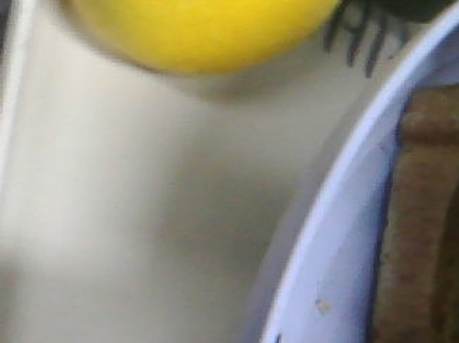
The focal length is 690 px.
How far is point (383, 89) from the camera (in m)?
0.119
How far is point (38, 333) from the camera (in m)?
0.158
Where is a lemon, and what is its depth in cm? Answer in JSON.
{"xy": [182, 20], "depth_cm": 14.5}
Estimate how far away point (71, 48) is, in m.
0.167
